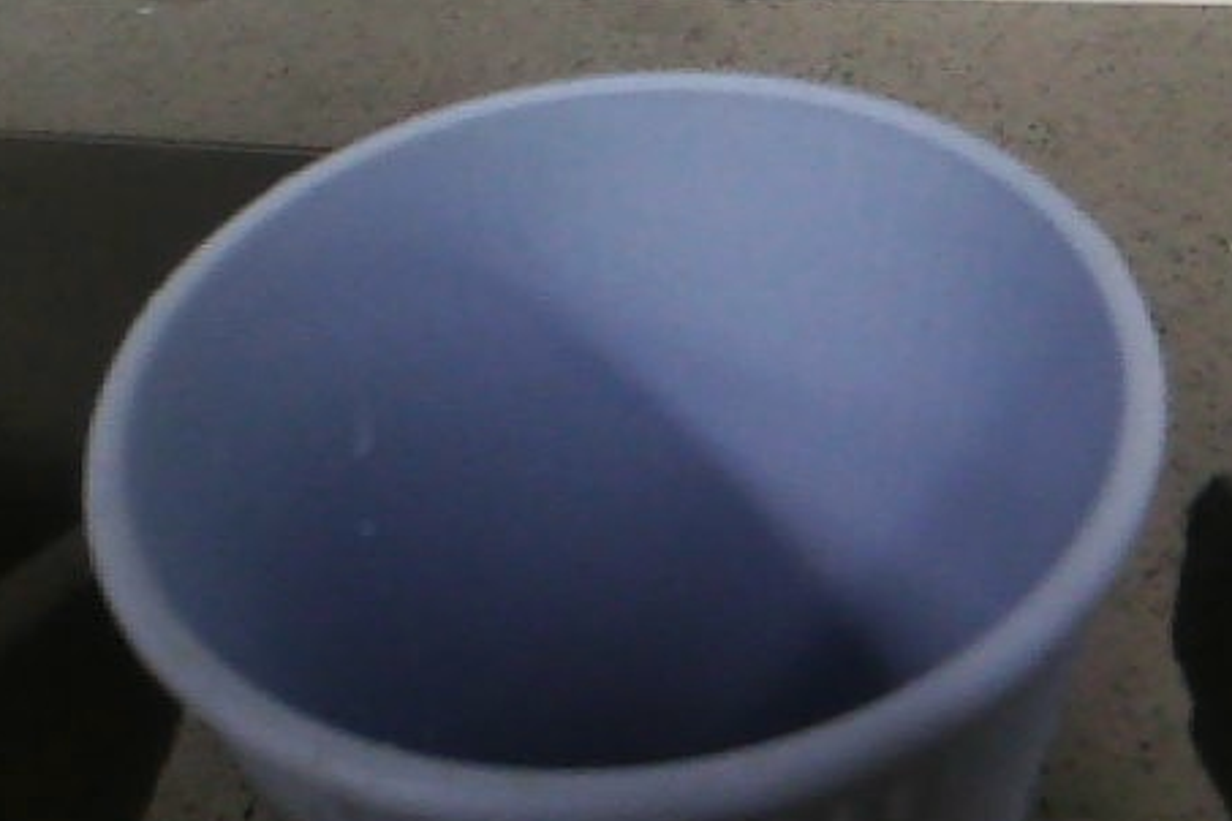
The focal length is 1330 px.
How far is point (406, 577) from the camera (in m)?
0.133
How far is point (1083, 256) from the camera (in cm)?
10.9
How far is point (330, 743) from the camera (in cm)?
7.6
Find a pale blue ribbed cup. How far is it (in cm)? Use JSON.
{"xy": [621, 482], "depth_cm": 14.8}
